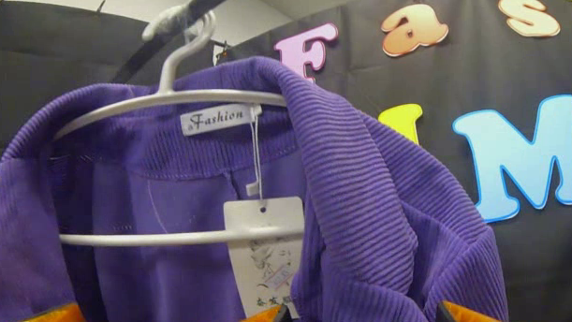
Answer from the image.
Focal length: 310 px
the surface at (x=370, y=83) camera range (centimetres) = 87.4
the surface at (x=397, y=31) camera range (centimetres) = 87.5
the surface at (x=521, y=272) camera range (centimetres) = 46.0
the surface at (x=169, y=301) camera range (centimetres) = 18.5
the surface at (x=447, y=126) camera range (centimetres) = 67.9
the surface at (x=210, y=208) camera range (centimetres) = 19.1
